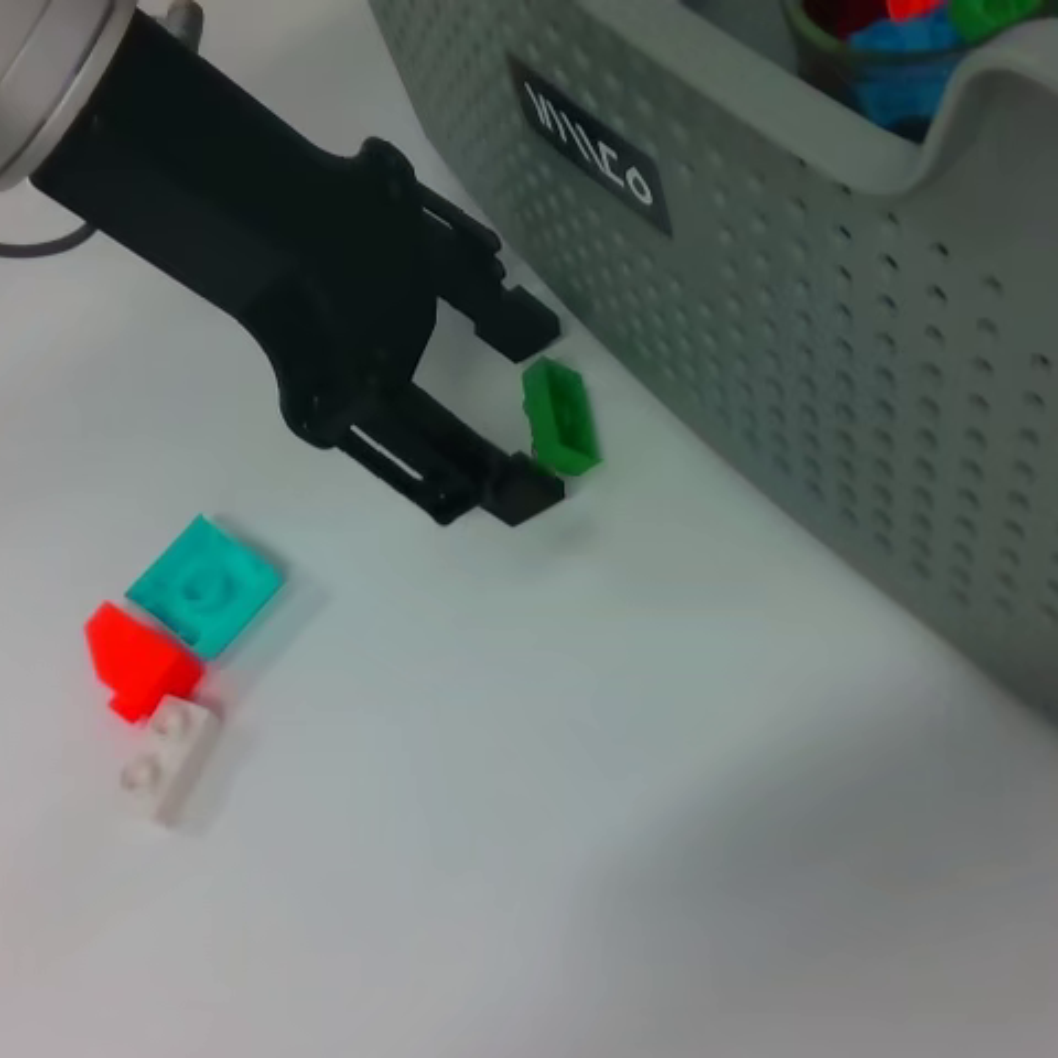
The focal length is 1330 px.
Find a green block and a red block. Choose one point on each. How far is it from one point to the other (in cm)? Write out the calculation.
Green block: pixel (556, 395), depth ≈ 37.0 cm
Red block: pixel (144, 666), depth ≈ 36.3 cm
Gap across the image ≈ 13.5 cm
Depth gap = 37.0 - 36.3 = 0.7 cm
Total distance = √(gap across the image² + depth gap²) = √(13.5² + 0.7²) = 13.5 cm
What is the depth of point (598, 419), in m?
0.38
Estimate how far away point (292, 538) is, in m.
0.39
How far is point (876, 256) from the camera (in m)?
0.22
